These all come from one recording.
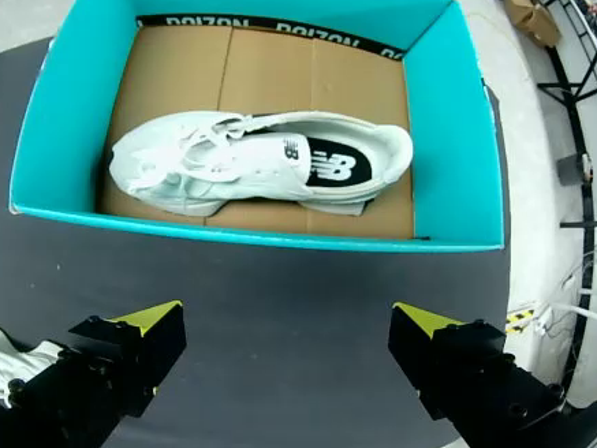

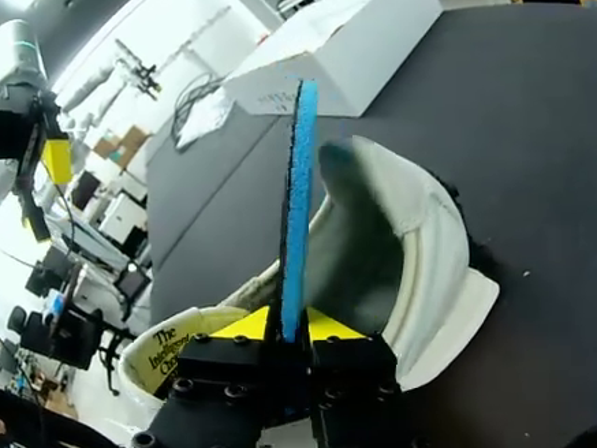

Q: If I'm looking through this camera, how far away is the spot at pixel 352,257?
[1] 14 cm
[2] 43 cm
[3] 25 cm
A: [1]
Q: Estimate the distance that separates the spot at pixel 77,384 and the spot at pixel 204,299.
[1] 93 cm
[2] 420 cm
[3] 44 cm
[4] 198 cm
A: [2]
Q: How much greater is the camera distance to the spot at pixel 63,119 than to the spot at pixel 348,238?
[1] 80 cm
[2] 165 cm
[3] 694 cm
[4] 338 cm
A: [1]
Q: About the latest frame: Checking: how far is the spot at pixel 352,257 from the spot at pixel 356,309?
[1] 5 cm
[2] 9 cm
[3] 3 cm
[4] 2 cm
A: [3]
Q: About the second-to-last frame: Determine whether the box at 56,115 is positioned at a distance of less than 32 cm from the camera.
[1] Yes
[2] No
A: [1]
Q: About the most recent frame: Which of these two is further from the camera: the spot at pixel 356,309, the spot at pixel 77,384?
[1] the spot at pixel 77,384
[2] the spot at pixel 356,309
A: [1]
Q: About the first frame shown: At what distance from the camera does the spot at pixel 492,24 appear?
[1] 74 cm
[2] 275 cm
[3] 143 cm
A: [3]
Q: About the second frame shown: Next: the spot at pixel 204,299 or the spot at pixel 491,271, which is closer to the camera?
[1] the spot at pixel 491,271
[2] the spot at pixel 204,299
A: [1]
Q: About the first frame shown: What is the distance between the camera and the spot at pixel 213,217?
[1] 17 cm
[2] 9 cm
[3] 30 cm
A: [3]
